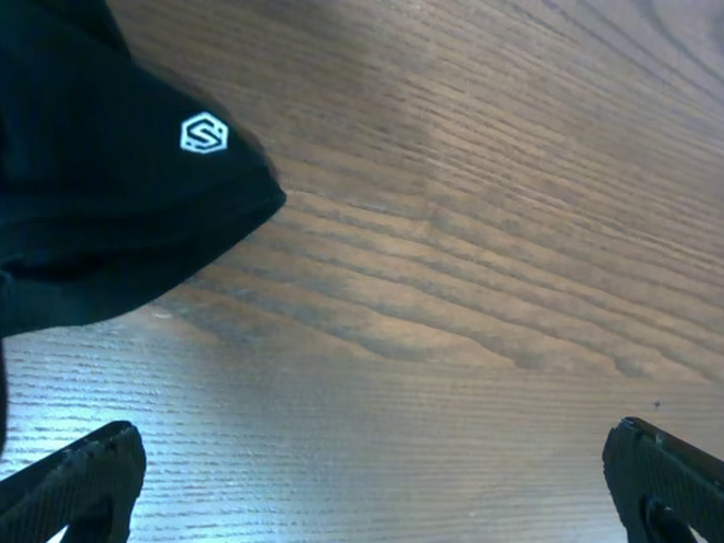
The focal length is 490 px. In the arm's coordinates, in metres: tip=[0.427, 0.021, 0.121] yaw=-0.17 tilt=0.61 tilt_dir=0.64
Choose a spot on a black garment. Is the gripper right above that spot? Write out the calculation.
Black garment: at (103, 211)
Going straight down, the gripper lands at: (244, 341)
Gap right in the image ≈ -0.054 m
Gap up in the image ≈ 0.053 m
Image right, in the arm's axes = (cos(yaw), sin(yaw)) = (cos(-0.17), sin(-0.17)) = (0.986, -0.169)
Image up, in the arm's axes = (-sin(yaw), cos(yaw)) = (0.169, 0.986)
Move = gap right × image right + gap up × image up = -0.054 × (0.986, -0.169) + 0.053 × (0.169, 0.986) = (-0.044, 0.061) m
Target = tip + move = (0.427, 0.021) + (-0.044, 0.061) = (0.383, 0.082) m
Distance to move = √((-0.044)² + 0.061²) = 0.075 m
Lined up (within 0.02 m)? 0.075 ≥ 0.02, so no
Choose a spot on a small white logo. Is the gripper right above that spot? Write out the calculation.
Small white logo: at (202, 128)
Going straight down, the gripper lands at: (244, 341)
Gap right in the image ≈ -0.019 m
Gap up in the image ≈ 0.086 m
Image right, in the arm's axes = (cos(yaw), sin(yaw)) = (cos(-0.17), sin(-0.17)) = (0.986, -0.169)
Image up, in the arm's axes = (-sin(yaw), cos(yaw)) = (0.169, 0.986)
Move = gap right × image right + gap up × image up = -0.019 × (0.986, -0.169) + 0.086 × (0.169, 0.986) = (-0.004, 0.088) m
Target = tip + move = (0.427, 0.021) + (-0.004, 0.088) = (0.423, 0.109) m
Distance to move = √((-0.004)² + 0.088²) = 0.088 m
Lined up (within 0.02 m)? 0.088 ≥ 0.02, so no
